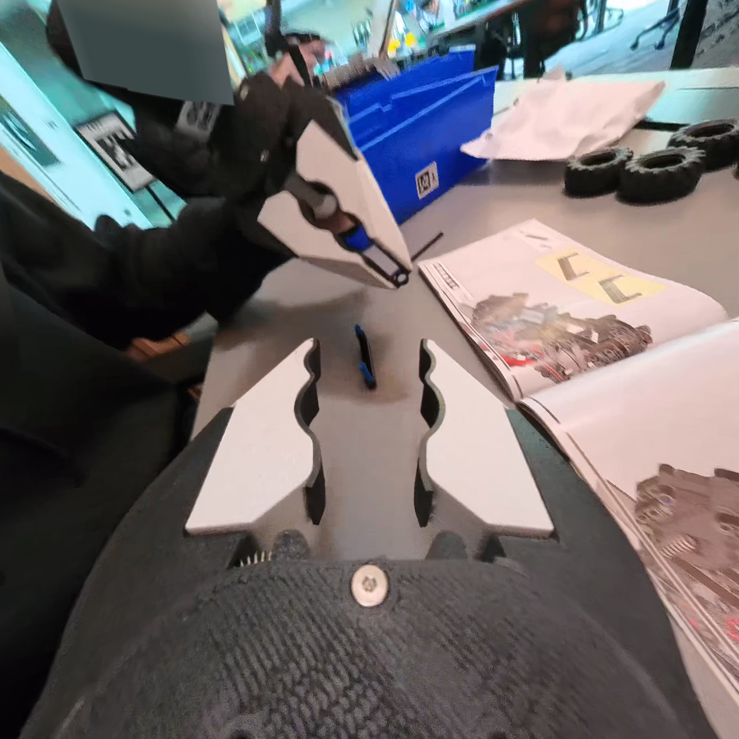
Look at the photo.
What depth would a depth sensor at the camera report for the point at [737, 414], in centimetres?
The distance from the camera to the point at [737, 414] is 13.5 centimeters.

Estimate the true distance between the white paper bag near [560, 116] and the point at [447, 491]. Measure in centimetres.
The 3D distance between the white paper bag near [560, 116] and the point at [447, 491] comes to 50.2 centimeters.

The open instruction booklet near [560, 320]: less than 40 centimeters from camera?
Yes.

